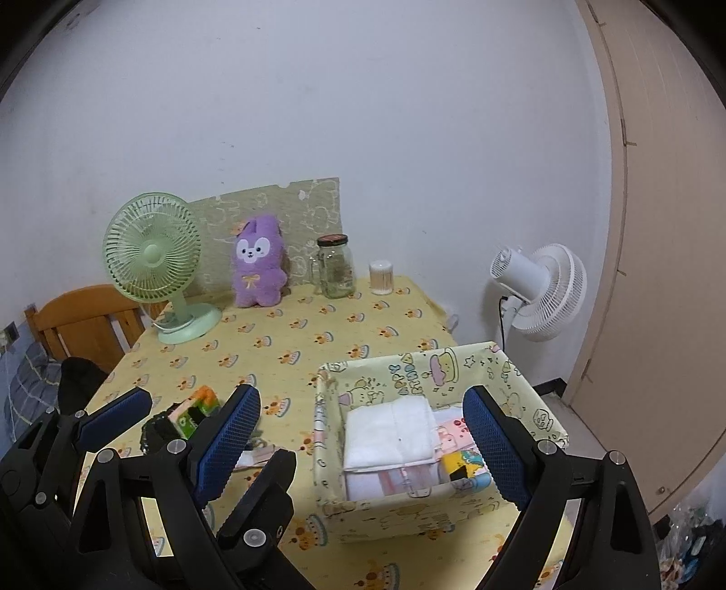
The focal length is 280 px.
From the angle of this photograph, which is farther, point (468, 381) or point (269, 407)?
point (269, 407)

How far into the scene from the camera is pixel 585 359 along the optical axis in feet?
3.217

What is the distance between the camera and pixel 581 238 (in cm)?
79.6

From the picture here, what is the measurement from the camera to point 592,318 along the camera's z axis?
91.9cm

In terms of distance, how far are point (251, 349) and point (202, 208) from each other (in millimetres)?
432

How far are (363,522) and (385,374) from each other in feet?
0.508

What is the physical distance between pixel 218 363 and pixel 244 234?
335 millimetres

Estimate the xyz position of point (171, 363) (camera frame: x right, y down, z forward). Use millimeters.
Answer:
(-370, 98, 451)

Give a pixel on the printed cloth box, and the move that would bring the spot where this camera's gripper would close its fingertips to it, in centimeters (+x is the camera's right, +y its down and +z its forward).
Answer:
[409, 359], offset (4.8, 1.1, 15.1)

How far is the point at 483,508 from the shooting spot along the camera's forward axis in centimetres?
17.8

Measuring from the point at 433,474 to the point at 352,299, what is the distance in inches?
18.67

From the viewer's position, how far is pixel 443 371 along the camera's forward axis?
28.9 cm

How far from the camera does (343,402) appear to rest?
29.1 centimetres

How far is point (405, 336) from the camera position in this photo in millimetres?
492

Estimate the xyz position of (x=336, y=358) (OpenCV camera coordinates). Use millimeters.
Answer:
(-40, 74, 451)

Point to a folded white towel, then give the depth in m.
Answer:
[386, 436], 0.240 m

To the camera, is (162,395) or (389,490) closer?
(389,490)

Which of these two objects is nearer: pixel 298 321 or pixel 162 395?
pixel 162 395

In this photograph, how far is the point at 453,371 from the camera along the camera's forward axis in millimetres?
290
